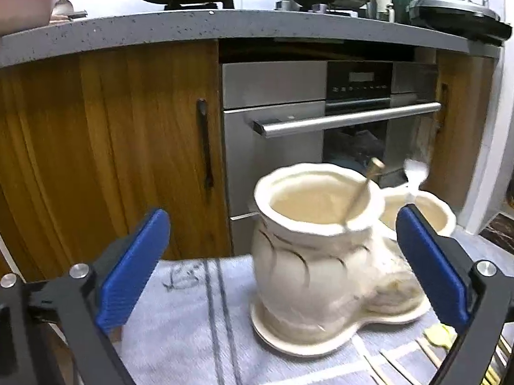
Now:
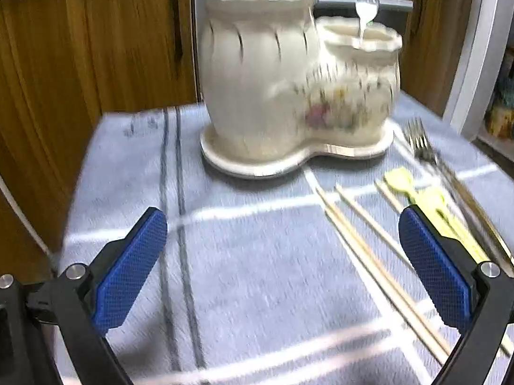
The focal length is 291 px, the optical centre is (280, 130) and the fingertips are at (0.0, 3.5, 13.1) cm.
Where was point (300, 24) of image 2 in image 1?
[363, 243]
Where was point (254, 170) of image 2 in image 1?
[308, 350]
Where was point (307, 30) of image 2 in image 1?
[369, 244]
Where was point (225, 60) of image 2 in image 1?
[289, 281]
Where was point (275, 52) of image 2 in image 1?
[340, 275]
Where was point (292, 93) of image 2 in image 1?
[352, 300]
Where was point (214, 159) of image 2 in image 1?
[268, 339]
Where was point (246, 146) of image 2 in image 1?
[301, 332]
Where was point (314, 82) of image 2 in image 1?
[371, 283]
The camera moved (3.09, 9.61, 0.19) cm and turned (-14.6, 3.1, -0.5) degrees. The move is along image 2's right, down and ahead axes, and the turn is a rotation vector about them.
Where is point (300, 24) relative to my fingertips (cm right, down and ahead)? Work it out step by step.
Same point in image 1: (363, 243)
Lens distortion: too large to triangulate
Estimated depth ≈ 18.3 cm
Right of the camera ≈ 1.4 cm
Down from the camera ≈ -7.1 cm
Offset = (right, down, depth) - fingertips = (1.4, -7.1, 18.3) - (0.0, 3.5, 13.1) = (1.4, -10.6, 5.2) cm
If I closed now, would that point be between the fingertips? no
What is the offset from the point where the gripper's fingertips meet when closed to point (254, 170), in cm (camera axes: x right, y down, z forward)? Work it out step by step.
Same point in image 1: (308, 350)
Lens distortion: too large to triangulate
Estimated depth ≈ 22.5 cm
Right of the camera = (x - centre x) * depth / focal length = (254 - 280) * 22.5 / 291 = -2.0 cm
Down from the camera = (y - centre y) * depth / focal length = (170 - 130) * 22.5 / 291 = 3.1 cm
Offset = (right, down, depth) - fingertips = (-2.0, 3.1, 22.5) - (0.0, 3.5, 13.1) = (-2.0, -0.4, 9.4) cm
If I closed now, would that point be between the fingertips? no
